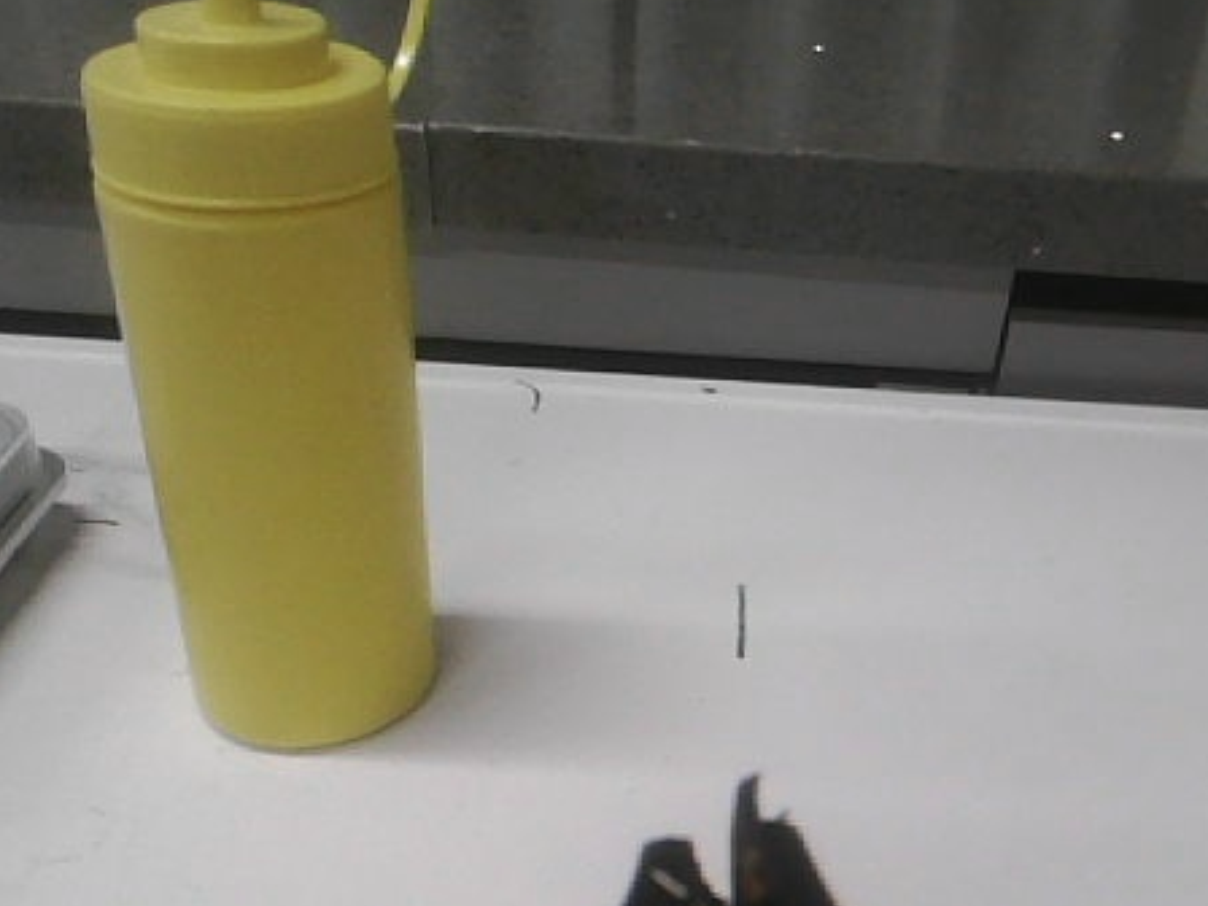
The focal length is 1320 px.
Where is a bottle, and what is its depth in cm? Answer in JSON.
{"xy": [281, 392], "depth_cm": 28.6}
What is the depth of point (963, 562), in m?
0.437
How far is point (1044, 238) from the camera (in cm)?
49.7
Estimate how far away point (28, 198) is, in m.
0.501
